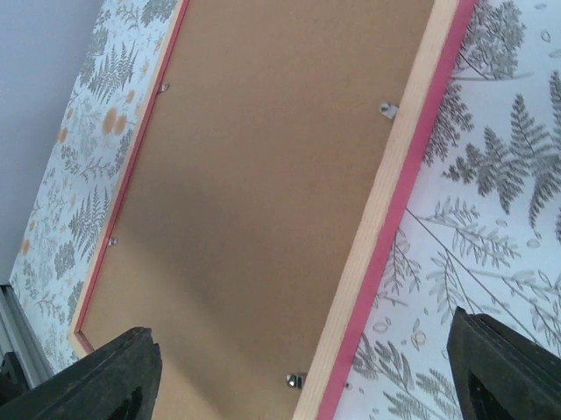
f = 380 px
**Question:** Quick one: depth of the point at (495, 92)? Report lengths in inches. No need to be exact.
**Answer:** about 8 inches

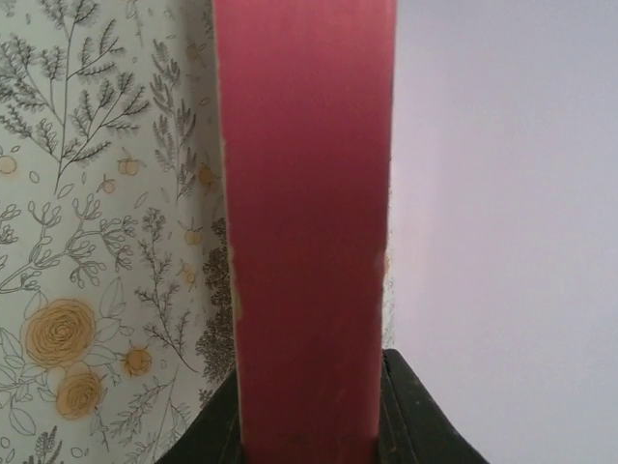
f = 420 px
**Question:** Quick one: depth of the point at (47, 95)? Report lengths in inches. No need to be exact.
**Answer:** about 9 inches

